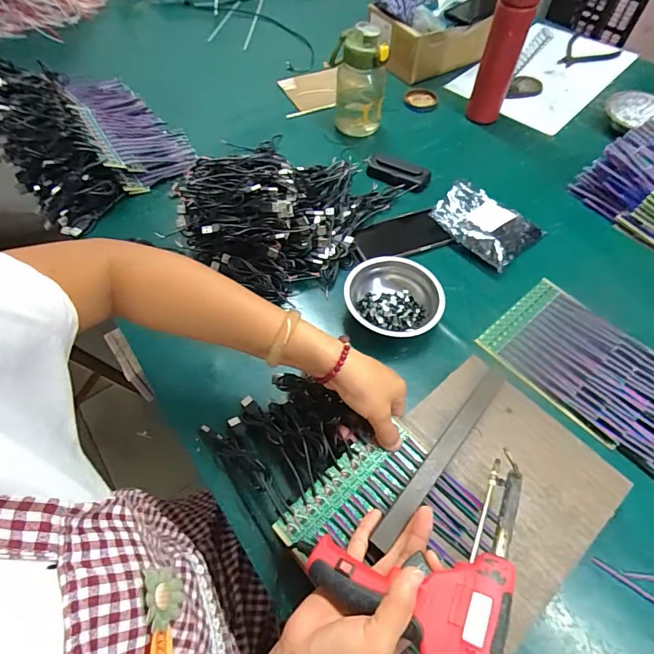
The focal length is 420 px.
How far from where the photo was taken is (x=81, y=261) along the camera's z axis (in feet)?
1.166

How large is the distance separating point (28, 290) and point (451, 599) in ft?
1.231

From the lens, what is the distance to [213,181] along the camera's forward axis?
1.896 ft

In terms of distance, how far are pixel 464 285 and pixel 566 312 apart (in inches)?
5.60

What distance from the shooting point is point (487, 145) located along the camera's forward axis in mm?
793

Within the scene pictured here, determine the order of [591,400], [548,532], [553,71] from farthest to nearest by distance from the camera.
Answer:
[553,71] → [591,400] → [548,532]

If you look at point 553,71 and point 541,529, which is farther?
point 553,71

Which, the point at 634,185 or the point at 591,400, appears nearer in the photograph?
the point at 591,400

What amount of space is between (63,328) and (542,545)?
0.458 metres

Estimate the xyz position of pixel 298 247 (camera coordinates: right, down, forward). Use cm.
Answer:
(-3.9, -11.0, 58.8)

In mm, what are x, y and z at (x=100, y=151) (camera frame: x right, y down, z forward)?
(-343, -266, 639)

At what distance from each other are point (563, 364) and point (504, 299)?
0.385ft

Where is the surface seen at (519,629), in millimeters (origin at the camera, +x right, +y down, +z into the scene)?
(165, 259, 361)

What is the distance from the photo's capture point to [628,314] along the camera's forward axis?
2.028 feet

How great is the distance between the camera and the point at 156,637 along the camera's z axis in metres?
0.255

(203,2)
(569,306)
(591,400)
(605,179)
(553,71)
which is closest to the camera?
(591,400)

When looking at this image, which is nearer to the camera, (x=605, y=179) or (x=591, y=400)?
(x=591, y=400)

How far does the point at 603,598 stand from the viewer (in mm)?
401

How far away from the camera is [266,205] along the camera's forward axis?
54.8 cm

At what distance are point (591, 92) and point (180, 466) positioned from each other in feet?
4.419

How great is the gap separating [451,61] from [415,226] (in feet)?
1.617

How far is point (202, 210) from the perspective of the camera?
548 millimetres

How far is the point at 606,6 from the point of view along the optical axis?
1.911 m
